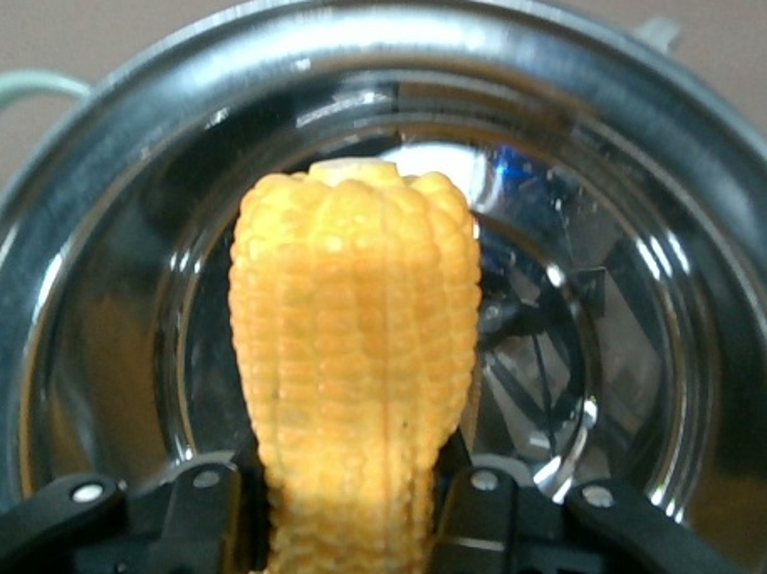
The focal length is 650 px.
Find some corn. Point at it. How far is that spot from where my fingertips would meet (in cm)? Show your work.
Where the fingertips would meet: pixel (366, 430), depth: about 16.4 cm
Corn: pixel (354, 276), depth: about 11.2 cm
Ahead = object depth - fingertip depth = 11.2 - 16.4 = -5.2 cm
Right of the fingertips: about 0.2 cm
Down from the fingertips: about -4.6 cm
Straight-line distance = sqrt(ahead^2 + right^2 + down^2) = sqrt((-5.2)^2 + 0.2^2 + (-4.6)^2) = 6.9 cm
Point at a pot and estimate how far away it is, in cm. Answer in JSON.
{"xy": [682, 343], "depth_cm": 20.8}
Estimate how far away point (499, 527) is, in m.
0.10
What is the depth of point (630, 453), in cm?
24.3
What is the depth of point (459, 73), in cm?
15.9
